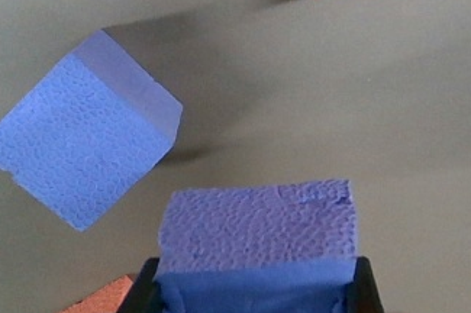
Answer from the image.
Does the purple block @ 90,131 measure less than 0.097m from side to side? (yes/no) yes
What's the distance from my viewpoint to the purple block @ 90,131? 23.7cm
